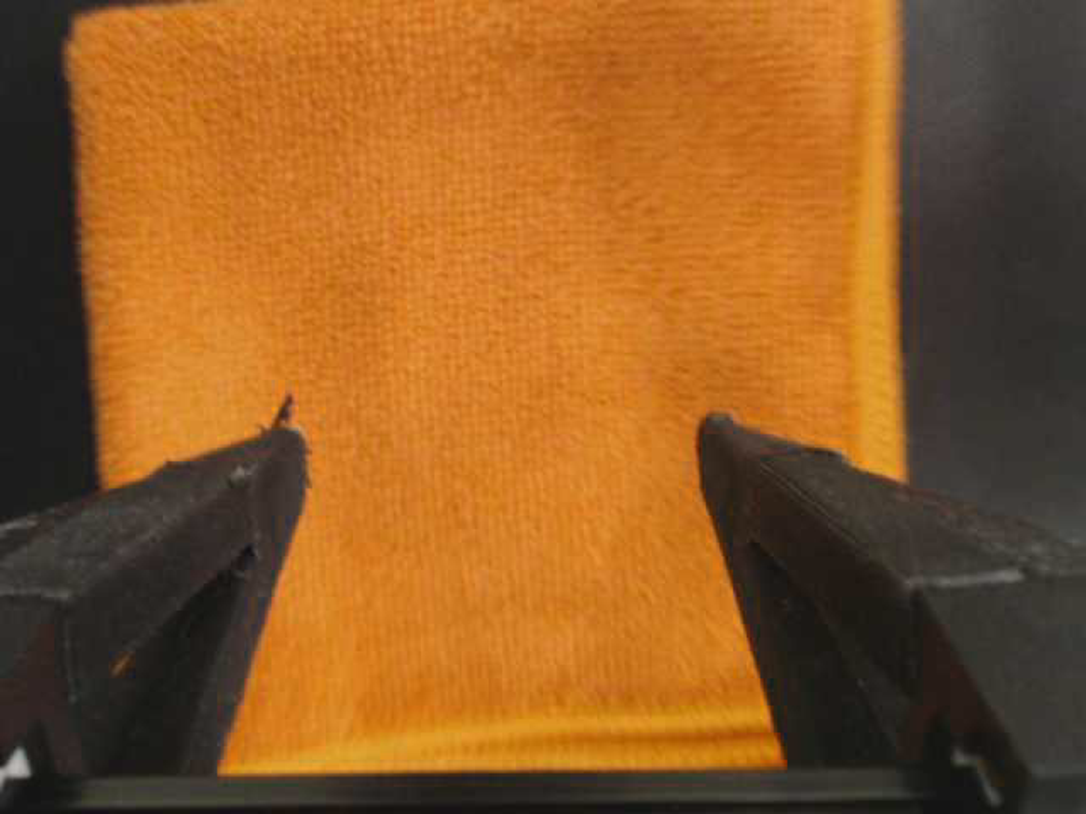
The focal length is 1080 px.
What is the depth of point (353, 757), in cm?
19.4
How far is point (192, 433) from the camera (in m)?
0.191
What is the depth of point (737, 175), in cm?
18.2
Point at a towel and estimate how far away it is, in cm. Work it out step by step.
Pixel: (509, 304)
Edges: (96, 389), (900, 376)
Size in the image = √((900 − 96)² + (389 − 376)²) = 804 px
Actual size ≈ 14.2 cm
Distance from the camera = focal length × actual size ÷ size in the image = 1080 × 14.2 ÷ 804 = 19.1 cm
